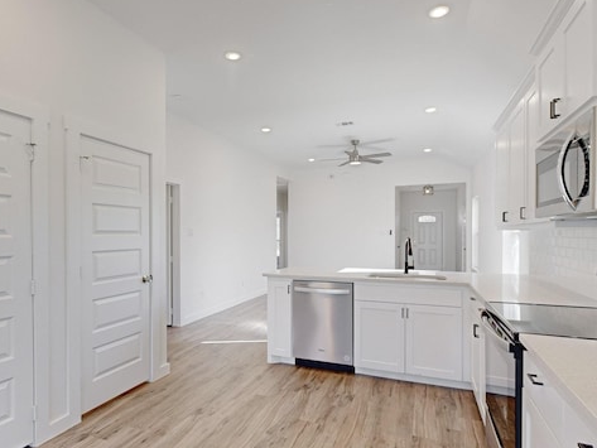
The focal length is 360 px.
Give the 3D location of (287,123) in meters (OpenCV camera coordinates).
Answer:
(-0.16, -1.44, 5.23)

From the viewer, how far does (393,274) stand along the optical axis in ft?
11.5

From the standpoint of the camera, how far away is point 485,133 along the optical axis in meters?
5.05

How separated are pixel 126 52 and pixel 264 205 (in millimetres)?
4695

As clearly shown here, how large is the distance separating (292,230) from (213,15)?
20.8 ft

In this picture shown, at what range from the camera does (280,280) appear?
356cm

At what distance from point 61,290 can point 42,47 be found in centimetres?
159

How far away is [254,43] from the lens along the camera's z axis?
3146 mm

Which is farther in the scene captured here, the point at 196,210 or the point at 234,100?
the point at 196,210

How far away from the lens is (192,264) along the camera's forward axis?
5.24m

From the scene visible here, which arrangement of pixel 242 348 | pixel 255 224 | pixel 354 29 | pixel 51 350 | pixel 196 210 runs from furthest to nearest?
pixel 255 224 > pixel 196 210 > pixel 242 348 > pixel 354 29 > pixel 51 350

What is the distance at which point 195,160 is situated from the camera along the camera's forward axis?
17.4 ft

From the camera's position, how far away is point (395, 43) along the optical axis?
313 centimetres

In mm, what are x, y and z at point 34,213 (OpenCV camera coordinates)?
(-1633, -60, 2230)

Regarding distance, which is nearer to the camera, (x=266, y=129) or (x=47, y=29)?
(x=47, y=29)

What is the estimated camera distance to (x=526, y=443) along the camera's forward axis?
4.53 ft

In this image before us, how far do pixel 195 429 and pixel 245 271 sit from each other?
4380 mm

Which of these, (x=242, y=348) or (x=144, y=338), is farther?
(x=242, y=348)

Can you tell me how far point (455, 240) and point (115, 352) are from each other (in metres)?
7.30

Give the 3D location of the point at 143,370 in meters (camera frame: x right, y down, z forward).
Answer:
(-1.34, 1.27, 3.09)

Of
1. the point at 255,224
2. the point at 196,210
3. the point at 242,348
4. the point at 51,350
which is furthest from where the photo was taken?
the point at 255,224

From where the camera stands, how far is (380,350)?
3202 mm

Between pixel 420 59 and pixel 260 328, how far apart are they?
370cm
